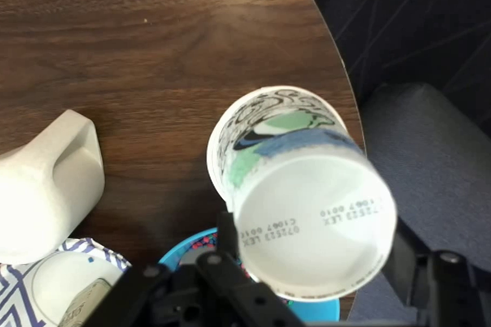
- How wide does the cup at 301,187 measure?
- 5.5 cm.
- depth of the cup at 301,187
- 15.1 cm.
